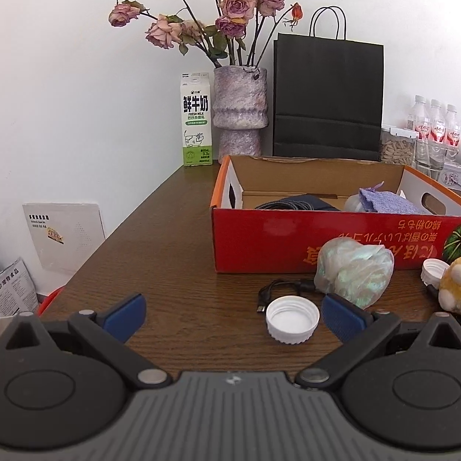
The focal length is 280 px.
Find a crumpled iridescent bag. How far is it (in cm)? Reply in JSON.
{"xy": [354, 272], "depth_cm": 20.2}
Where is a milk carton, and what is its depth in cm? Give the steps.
Location: (197, 122)
Opposite edges: (181, 119), (211, 118)
Size in pixels = √((211 − 181)² + (119 − 118)²) = 30 px
Physical size ≈ 7.1 cm
Distance from the camera = focal length × physical size ÷ size in pixels = 280 × 7.1 ÷ 30 = 66.3 cm
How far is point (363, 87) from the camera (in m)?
0.524
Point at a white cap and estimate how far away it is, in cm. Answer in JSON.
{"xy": [292, 320], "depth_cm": 19.9}
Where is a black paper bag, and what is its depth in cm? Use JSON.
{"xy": [328, 98], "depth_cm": 55.5}
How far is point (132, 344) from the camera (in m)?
0.192
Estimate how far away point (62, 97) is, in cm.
71.2
